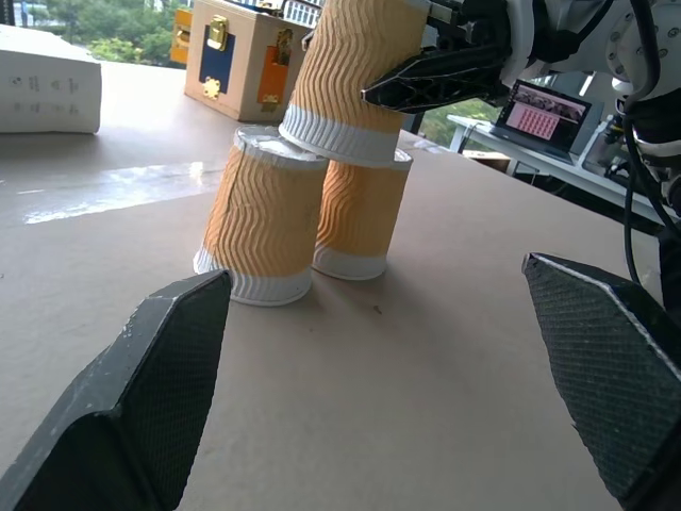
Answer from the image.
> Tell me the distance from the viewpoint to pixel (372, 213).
about 10.9 inches
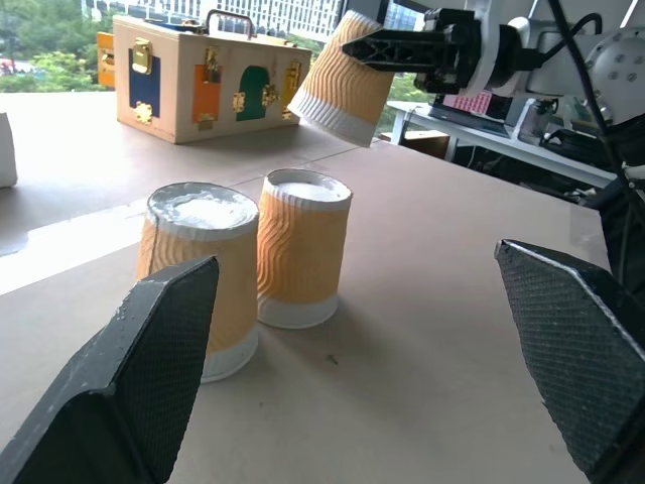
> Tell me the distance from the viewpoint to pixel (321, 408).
about 8.1 inches
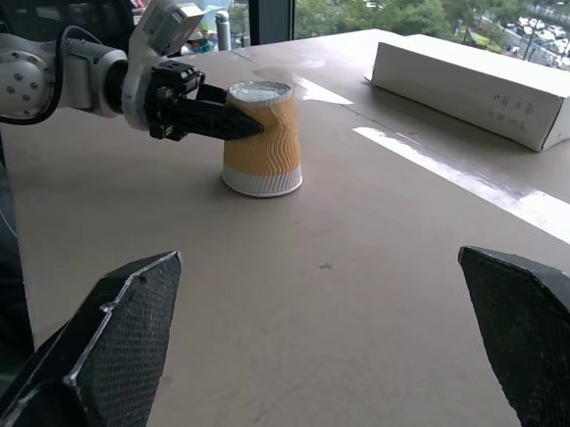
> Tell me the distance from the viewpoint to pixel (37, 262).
about 11.0 inches
